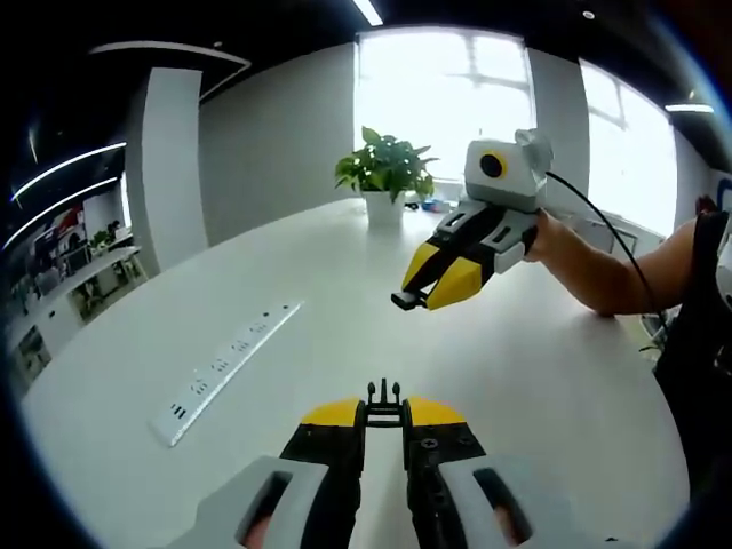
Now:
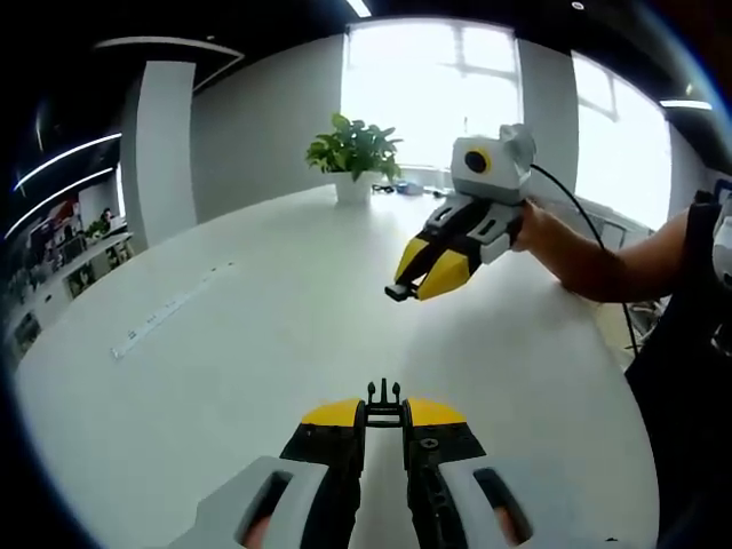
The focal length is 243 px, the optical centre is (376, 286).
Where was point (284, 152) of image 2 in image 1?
[296, 166]
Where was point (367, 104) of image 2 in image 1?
[381, 116]
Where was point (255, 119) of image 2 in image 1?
[265, 131]
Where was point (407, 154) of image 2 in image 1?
hidden
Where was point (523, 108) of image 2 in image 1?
[535, 117]
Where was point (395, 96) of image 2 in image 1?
[408, 107]
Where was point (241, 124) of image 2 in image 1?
[251, 136]
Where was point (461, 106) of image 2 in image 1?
[475, 117]
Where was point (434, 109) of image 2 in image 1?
[448, 120]
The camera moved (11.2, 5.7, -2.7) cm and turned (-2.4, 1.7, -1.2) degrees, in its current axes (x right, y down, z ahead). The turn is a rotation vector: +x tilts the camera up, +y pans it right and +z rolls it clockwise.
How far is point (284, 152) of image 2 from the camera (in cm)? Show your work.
Match in image 1: (296, 166)
Lens distortion: too large to triangulate
Estimated depth ~ 217.6 cm
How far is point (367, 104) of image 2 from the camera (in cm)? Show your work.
Match in image 1: (381, 116)
Lens distortion: too large to triangulate
Estimated depth ~ 190.6 cm
